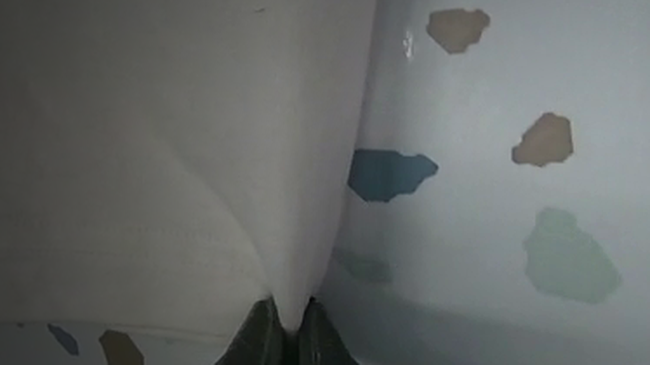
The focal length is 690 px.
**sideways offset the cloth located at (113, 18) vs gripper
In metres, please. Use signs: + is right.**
-0.036

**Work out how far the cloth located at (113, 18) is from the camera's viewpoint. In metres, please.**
0.139

